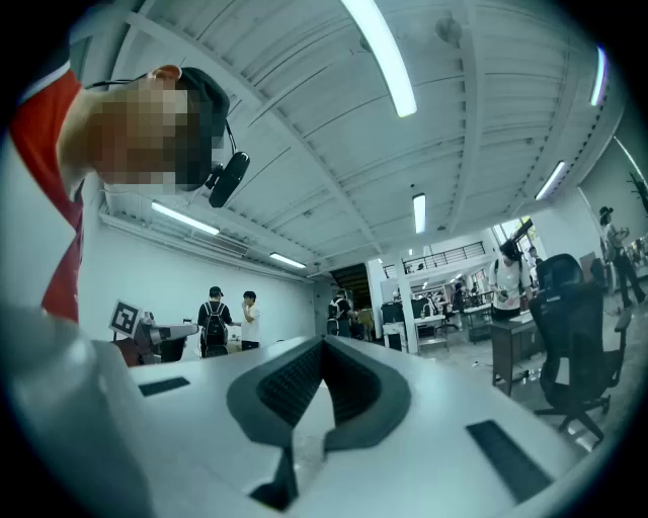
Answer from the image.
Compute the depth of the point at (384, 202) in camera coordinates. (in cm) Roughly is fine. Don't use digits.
two hundred fifty-five centimetres
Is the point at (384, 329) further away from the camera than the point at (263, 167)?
yes
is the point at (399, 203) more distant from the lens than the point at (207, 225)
yes
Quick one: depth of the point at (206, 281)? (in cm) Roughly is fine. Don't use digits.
three hundred fourteen centimetres
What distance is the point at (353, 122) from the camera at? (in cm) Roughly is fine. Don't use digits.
one hundred twenty-eight centimetres
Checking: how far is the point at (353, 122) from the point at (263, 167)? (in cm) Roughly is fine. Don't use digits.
one hundred twenty-one centimetres
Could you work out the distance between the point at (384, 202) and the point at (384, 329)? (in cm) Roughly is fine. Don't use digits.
two hundred seventy-seven centimetres
